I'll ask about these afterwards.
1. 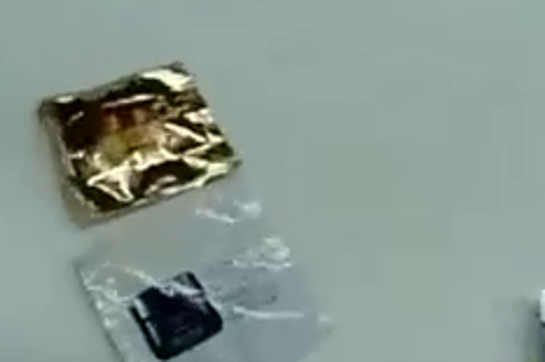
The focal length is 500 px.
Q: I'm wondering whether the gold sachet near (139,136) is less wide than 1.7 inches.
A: No
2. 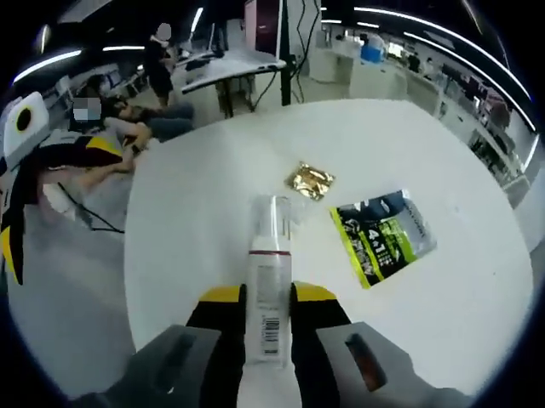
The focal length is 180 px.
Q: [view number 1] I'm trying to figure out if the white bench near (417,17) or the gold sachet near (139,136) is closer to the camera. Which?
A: Of the two, the white bench near (417,17) and the gold sachet near (139,136), the one nearest the camera is the gold sachet.
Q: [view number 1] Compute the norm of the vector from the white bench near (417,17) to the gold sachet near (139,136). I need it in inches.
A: The straight-line distance between the white bench near (417,17) and the gold sachet near (139,136) is 6.8 inches.
